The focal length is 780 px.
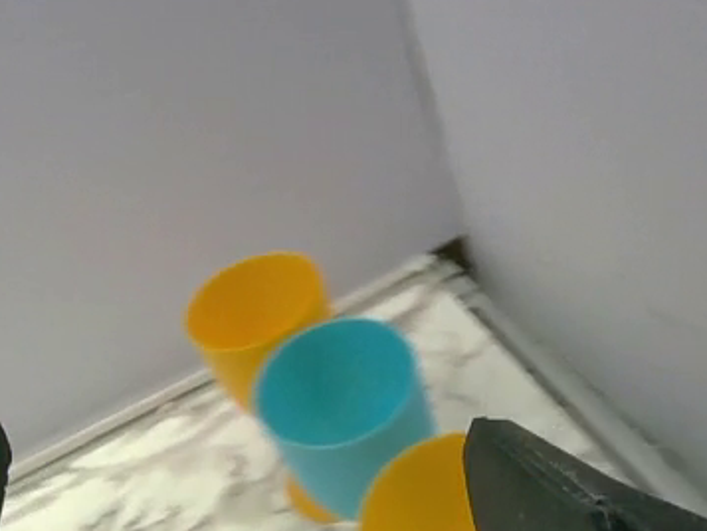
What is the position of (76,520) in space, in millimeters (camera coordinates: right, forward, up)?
(-211, 562, -194)

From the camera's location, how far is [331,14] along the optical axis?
57.7cm

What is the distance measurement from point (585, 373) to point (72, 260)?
15.55 inches

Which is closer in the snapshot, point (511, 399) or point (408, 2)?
point (511, 399)

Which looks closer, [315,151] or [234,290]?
[234,290]

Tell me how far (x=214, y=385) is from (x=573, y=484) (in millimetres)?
553

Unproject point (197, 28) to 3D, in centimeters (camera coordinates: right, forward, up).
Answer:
(-10.8, 54.3, 16.2)

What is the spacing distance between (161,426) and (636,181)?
39.8 centimetres

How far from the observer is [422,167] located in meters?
0.668

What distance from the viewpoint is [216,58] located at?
55.8 cm

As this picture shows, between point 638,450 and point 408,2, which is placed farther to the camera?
point 408,2

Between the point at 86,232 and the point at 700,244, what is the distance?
0.411 metres

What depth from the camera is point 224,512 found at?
52.9cm

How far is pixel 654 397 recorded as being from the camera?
508 mm

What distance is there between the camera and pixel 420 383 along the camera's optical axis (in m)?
0.355

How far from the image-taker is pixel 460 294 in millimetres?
660

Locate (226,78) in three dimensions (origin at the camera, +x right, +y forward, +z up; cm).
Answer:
(-9.2, 56.7, 13.3)

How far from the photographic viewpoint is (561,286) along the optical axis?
0.568 m

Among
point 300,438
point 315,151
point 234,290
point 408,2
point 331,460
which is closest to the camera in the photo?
point 331,460

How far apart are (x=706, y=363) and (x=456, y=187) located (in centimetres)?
28.6

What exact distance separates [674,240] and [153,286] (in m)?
0.384

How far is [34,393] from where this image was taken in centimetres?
62.3

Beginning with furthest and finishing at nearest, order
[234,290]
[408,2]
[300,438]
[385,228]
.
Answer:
[385,228], [408,2], [234,290], [300,438]
